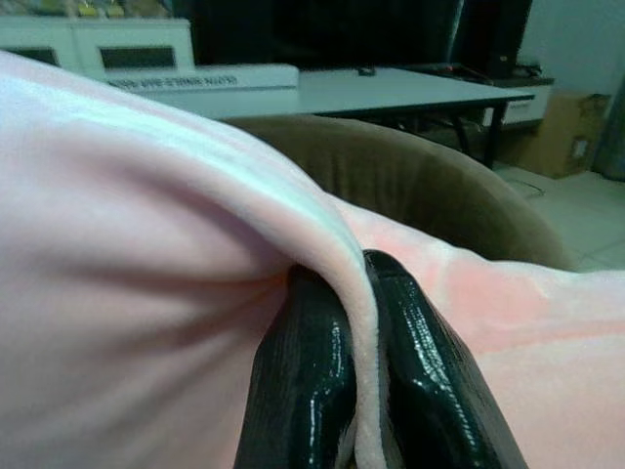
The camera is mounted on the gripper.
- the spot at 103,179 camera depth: 7.1 centimeters
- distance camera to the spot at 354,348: 6.5 centimeters
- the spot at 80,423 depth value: 8.3 centimeters
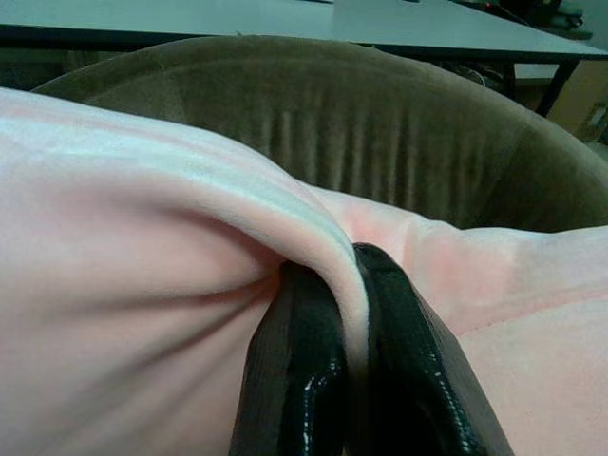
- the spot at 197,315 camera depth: 8.7 centimeters
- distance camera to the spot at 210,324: 8.9 centimeters
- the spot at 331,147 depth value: 51.2 centimeters
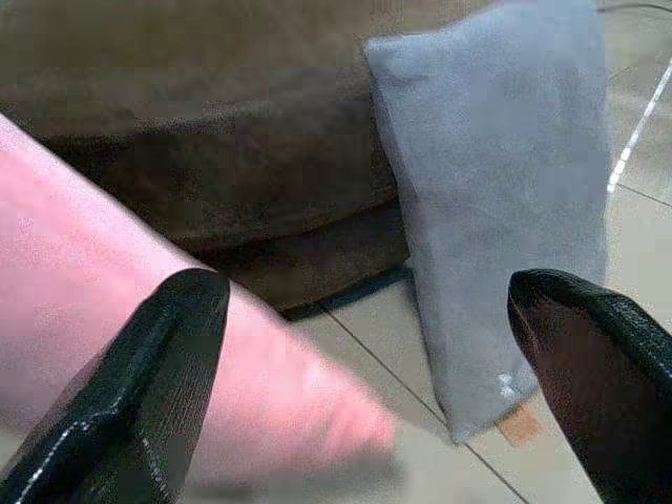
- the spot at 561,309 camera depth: 8.0 centimeters
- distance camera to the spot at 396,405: 48.0 centimeters
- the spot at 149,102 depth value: 31.6 centimeters
